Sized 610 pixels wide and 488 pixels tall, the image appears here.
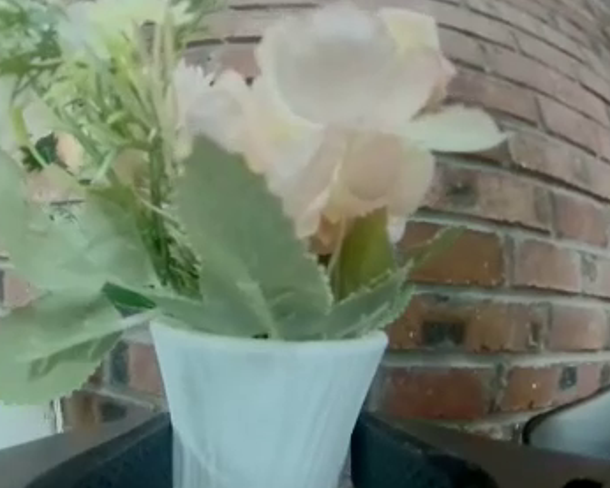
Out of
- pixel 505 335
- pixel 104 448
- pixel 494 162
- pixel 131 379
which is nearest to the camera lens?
pixel 104 448

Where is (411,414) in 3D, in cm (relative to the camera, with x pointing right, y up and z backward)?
(9.4, -13.7, -19.0)

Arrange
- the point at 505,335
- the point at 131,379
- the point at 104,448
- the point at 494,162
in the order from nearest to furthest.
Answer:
the point at 104,448 → the point at 131,379 → the point at 505,335 → the point at 494,162

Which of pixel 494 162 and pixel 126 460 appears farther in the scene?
pixel 494 162

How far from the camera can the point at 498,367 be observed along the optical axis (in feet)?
0.661

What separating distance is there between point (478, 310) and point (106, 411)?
345 millimetres

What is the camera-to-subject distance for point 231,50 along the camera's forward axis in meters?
0.237

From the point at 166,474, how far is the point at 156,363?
156 mm

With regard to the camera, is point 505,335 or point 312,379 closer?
point 312,379

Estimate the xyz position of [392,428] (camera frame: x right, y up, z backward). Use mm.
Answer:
(27, -52, -65)

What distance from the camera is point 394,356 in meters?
0.197

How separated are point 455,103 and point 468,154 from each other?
55mm

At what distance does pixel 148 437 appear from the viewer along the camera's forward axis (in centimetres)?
5.0

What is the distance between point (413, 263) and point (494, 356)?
11.7 centimetres

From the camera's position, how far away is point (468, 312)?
8.16 inches

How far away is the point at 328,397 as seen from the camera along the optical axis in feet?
0.193

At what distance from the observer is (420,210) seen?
0.717 ft

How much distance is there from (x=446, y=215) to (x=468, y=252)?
0.036 metres

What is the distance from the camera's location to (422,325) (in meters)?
0.203

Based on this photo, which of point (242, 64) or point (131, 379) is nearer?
point (131, 379)

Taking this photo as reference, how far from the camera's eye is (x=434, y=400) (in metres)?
0.193

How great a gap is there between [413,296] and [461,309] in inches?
1.79

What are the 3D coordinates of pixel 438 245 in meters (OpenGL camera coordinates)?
(0.109, 0.001, -0.215)
